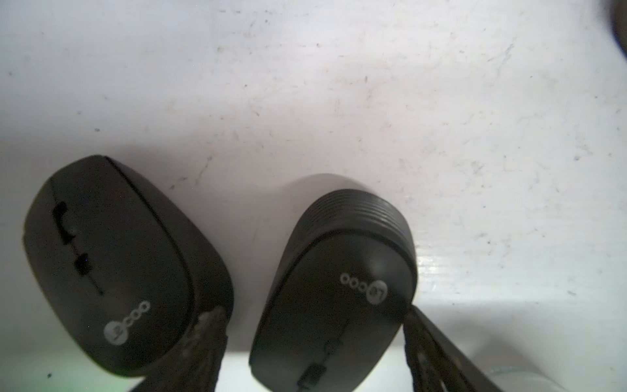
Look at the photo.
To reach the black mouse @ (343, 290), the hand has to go right.
